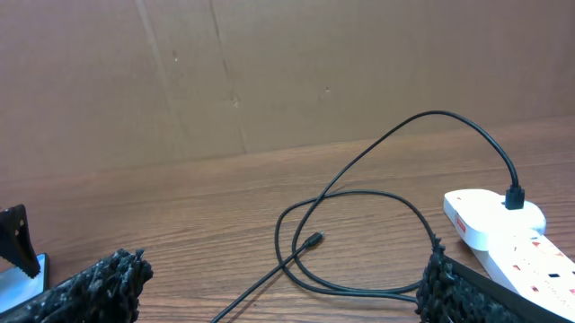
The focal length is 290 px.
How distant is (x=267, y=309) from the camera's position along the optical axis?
0.291 metres

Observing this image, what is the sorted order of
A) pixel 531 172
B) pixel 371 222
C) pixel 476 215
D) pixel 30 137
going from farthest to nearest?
pixel 30 137 → pixel 531 172 → pixel 371 222 → pixel 476 215

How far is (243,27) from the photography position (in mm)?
546

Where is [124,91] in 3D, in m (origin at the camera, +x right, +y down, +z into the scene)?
(-0.346, -0.150, 0.626)

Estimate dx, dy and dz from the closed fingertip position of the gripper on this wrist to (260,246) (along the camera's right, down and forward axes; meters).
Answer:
(-0.032, 0.076, 0.281)

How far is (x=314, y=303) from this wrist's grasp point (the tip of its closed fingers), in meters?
0.222

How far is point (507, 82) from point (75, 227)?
2.681 ft

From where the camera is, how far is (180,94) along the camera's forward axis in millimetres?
616

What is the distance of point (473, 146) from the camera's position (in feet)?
1.661

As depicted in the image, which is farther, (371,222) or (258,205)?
(258,205)

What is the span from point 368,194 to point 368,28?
304 millimetres

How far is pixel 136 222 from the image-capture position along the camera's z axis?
476mm

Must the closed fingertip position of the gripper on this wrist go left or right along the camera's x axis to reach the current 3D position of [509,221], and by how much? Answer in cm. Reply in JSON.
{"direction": "right", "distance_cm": 20.7}

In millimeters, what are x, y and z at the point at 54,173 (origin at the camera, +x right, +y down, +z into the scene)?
(-591, 35, 740)

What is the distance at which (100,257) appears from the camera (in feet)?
1.352

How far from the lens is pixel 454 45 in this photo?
0.521 m

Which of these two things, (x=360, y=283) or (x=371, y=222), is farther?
(x=371, y=222)

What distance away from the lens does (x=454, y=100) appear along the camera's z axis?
56.2 centimetres

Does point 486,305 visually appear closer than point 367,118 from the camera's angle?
Yes

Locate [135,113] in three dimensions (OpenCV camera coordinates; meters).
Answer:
(-0.333, -0.104, 0.645)

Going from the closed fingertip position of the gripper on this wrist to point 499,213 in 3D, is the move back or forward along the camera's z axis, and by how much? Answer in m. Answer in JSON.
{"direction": "forward", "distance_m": 0.181}

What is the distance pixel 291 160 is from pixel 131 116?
375mm

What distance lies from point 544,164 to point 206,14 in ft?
2.004

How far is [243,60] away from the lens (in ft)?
1.881

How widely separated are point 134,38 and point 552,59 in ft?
2.559

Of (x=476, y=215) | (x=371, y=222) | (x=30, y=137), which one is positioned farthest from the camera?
(x=30, y=137)

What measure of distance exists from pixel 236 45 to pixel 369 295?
1.592ft
